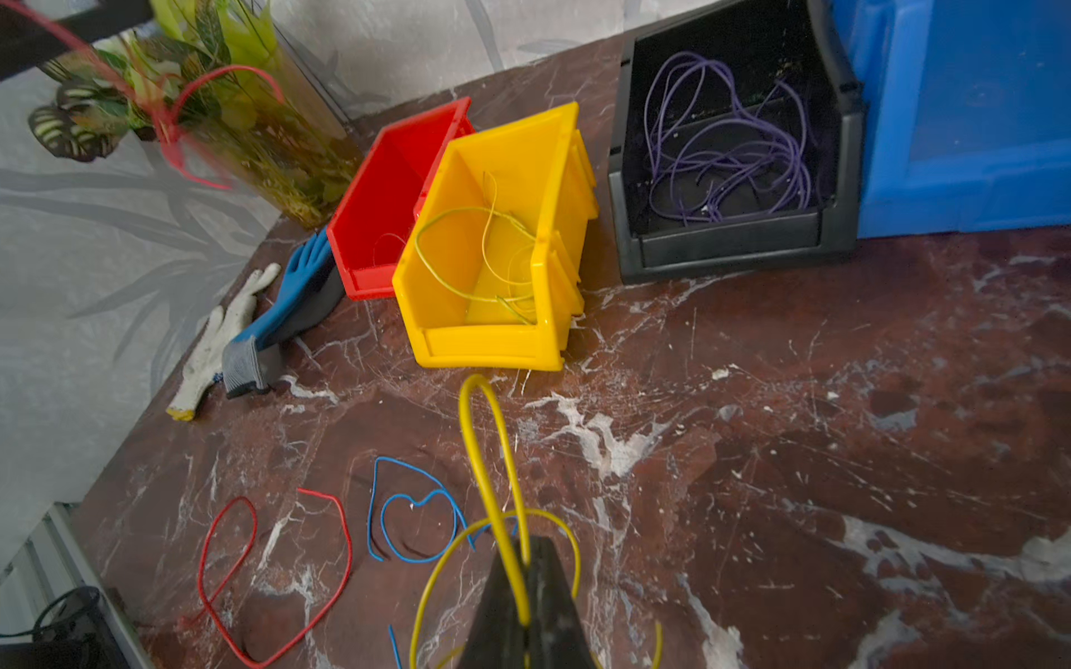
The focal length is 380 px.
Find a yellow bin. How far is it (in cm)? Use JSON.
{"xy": [519, 165], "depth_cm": 32.5}
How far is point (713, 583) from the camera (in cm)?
18.1
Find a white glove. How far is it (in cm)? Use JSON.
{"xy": [202, 368], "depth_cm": 48.5}
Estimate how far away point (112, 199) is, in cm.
53.3
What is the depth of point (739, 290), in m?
0.243
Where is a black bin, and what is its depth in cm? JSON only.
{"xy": [775, 40], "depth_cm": 26.6}
